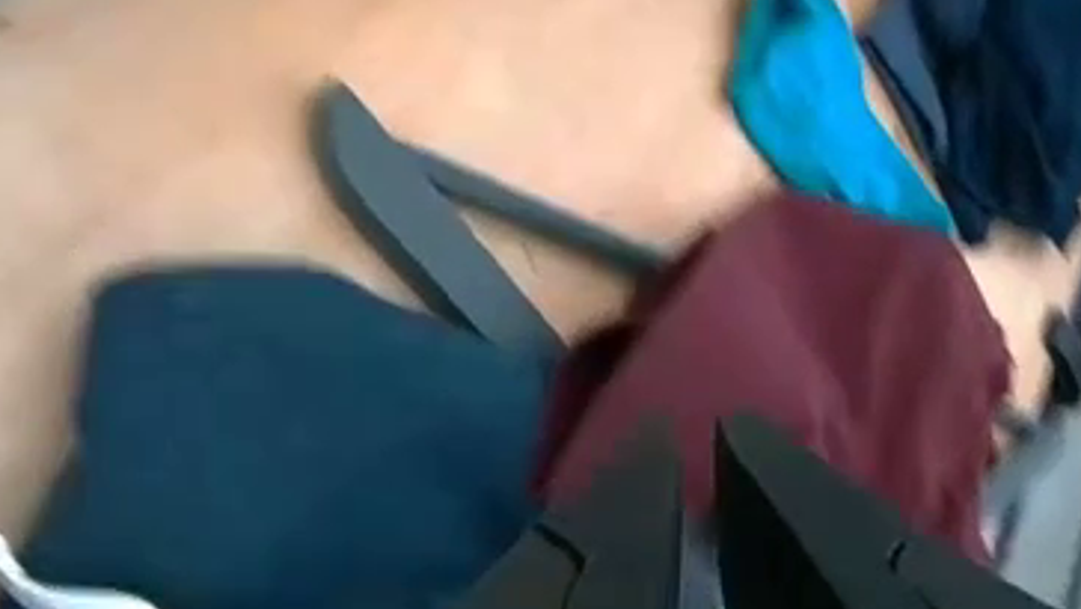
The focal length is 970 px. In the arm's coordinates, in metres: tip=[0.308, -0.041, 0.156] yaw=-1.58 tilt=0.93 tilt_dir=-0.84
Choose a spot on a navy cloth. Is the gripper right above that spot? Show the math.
Navy cloth: pixel (298, 441)
Going straight down, the gripper lands at: (195, 462)
Gap right in the image ≈ 0.024 m
Gap up in the image ≈ 0.006 m
Image right, in the arm's axes = (cos(yaw), sin(yaw)) = (cos(-1.58), sin(-1.58)) = (-0.009, -1.000)
Image up, in the arm's axes = (-sin(yaw), cos(yaw)) = (1.000, -0.009)
Move = gap right × image right + gap up × image up = 0.024 × (-0.009, -1.000) + 0.006 × (1.000, -0.009) = (0.006, -0.024) m
Goal = tip + move = (0.308, -0.041) + (0.006, -0.024) = (0.314, -0.065) m
Length of the move = √(0.006² + (-0.024)²) = 0.025 m
Lined up (within 0.02 m)? 0.025 ≥ 0.02, so no
